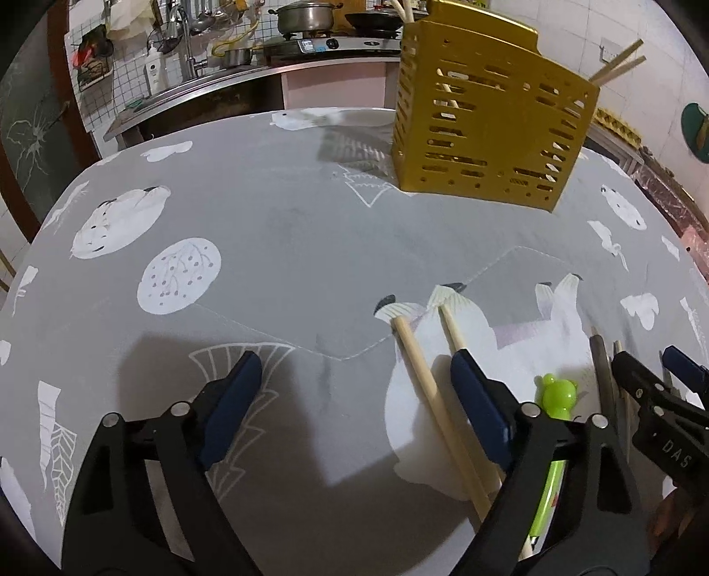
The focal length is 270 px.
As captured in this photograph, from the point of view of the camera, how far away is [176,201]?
0.613 ft

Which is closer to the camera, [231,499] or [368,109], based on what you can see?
[231,499]

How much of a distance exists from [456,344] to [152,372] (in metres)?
0.153

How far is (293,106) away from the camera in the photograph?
2.811ft

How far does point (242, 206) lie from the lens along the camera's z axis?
7.12 inches

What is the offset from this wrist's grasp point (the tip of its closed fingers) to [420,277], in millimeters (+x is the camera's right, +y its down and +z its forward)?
(36, -38, 18)

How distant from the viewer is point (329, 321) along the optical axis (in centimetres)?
13.0

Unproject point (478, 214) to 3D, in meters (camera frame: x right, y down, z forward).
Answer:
(0.093, -0.051, 0.186)

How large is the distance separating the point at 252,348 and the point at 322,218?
0.310ft

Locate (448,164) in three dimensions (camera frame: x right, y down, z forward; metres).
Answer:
(0.069, -0.086, 0.179)

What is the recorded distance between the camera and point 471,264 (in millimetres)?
155

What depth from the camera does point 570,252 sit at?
0.166 metres

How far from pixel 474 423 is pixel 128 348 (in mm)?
173

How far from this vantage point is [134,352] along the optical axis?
0.362 feet

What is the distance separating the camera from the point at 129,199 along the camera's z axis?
19.3cm

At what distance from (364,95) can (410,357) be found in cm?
125.8

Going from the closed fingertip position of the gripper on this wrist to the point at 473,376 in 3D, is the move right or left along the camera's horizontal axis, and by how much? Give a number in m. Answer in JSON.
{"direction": "right", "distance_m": 0.045}

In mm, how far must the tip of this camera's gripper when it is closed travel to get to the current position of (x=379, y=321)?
20

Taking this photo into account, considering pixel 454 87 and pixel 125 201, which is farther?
pixel 125 201

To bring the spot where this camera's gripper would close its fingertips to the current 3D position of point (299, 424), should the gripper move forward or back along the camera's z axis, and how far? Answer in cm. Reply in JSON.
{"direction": "back", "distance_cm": 3.1}

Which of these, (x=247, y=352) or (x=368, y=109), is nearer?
(x=247, y=352)

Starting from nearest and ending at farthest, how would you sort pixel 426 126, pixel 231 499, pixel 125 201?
pixel 231 499 → pixel 426 126 → pixel 125 201

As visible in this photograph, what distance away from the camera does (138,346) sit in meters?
0.112

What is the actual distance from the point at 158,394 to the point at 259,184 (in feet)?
0.543

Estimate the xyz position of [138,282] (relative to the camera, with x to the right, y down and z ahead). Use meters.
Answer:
(-0.140, 0.000, 0.137)

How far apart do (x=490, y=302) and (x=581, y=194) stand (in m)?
0.240

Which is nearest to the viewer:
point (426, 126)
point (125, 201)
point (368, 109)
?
point (426, 126)
